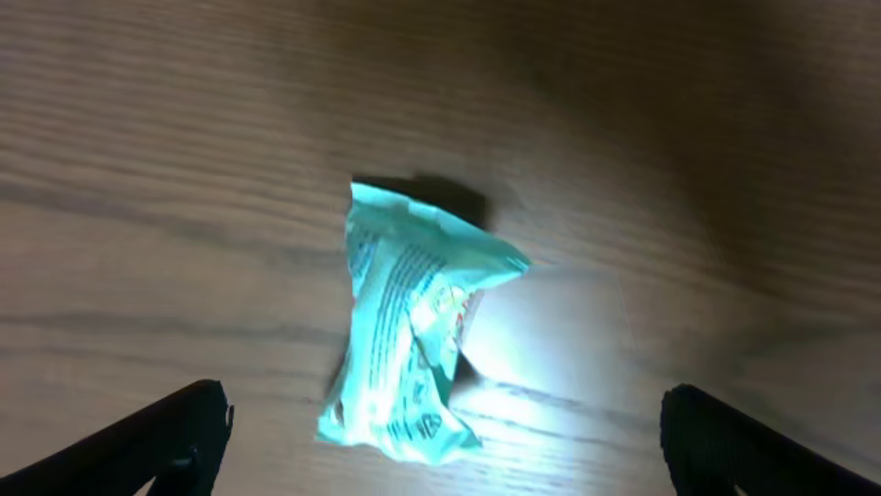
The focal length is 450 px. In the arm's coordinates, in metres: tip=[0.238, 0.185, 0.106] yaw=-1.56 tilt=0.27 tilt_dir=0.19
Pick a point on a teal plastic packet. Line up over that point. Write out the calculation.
Teal plastic packet: pixel (427, 259)
Going straight down, the gripper lands at: (451, 299)
Offset right in the image ~ -0.009 m
Offset up in the image ~ 0.015 m
Image right, in the arm's axes = (cos(yaw), sin(yaw)) = (cos(-1.56), sin(-1.56)) = (0.011, -1.000)
Image up, in the arm's axes = (-sin(yaw), cos(yaw)) = (1.000, 0.011)
Move = offset right * image right + offset up * image up = -0.009 * (0.011, -1.000) + 0.015 * (1.000, 0.011) = (0.015, 0.009) m
Goal = tip + move = (0.238, 0.185) + (0.015, 0.009) = (0.253, 0.194) m
Length of the move = sqrt(0.015**2 + 0.009**2) = 0.017 m
Already lined up (within 0.02 m)? 0.017 < 0.02, so yes
